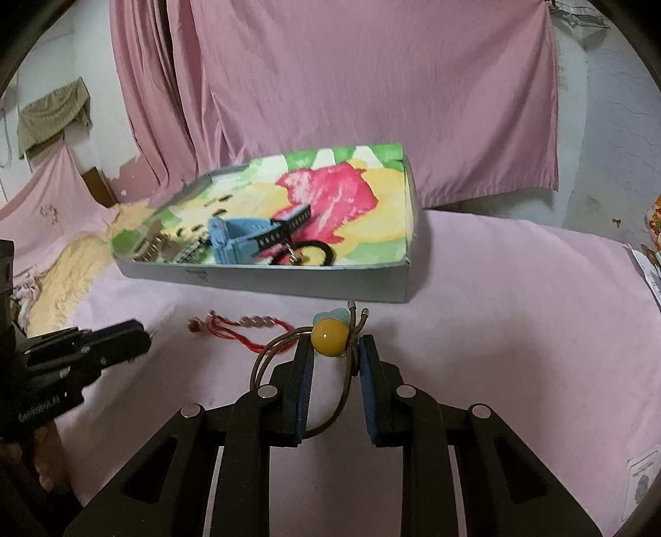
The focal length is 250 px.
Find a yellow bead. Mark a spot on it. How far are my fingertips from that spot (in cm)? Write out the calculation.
Where the fingertips would meet: pixel (335, 348), depth ~ 12.9 cm
Yellow bead: pixel (329, 336), depth ~ 10.7 cm
Forward = object depth - fingertip depth = 10.7 - 12.9 = -2.2 cm
Right of the fingertips ~ -0.3 cm
Down from the fingertips ~ -1.2 cm
Straight-line distance = sqrt(forward**2 + right**2 + down**2) = sqrt((-2.2)**2 + (-0.3)**2 + (-1.2)**2) = 2.5 cm
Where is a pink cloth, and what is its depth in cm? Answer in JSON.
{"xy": [538, 323], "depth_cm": 13.7}
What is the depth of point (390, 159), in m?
0.316
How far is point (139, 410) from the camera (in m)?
0.126
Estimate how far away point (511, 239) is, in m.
0.205
